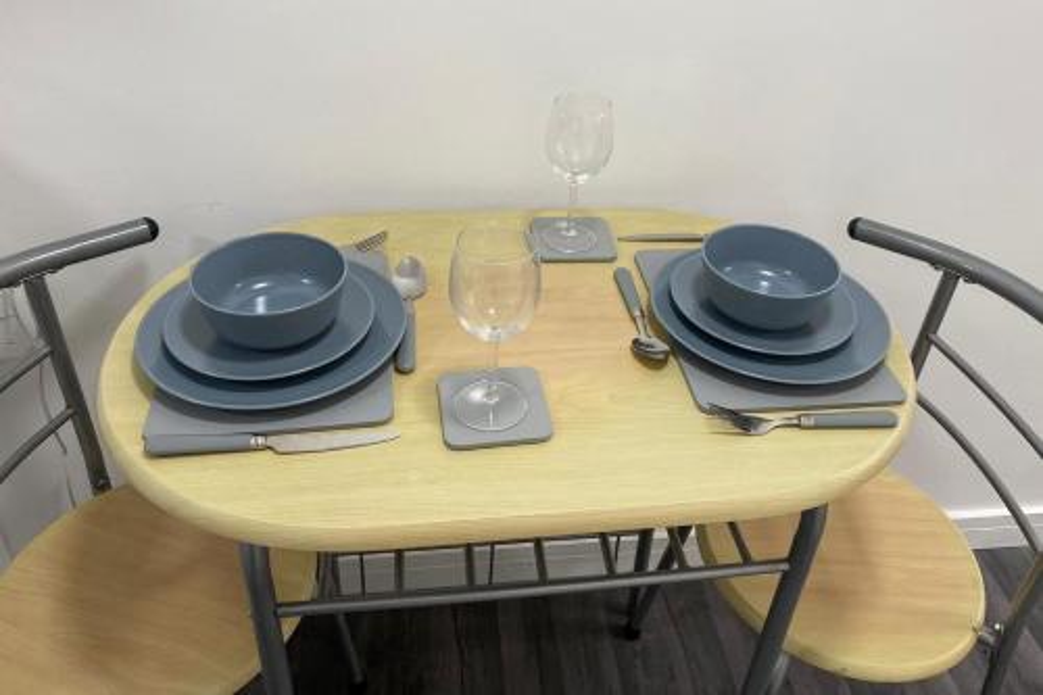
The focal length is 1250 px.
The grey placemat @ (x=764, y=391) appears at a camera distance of 123 cm.
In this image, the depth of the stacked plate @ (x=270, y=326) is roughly 117 cm.
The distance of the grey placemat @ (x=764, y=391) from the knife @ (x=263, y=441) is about 48 cm.
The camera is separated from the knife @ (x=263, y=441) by 115 cm.
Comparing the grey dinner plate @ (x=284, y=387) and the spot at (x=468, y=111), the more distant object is the spot at (x=468, y=111).
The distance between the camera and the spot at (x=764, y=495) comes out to 113 cm.
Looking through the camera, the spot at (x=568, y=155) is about 143 cm away.
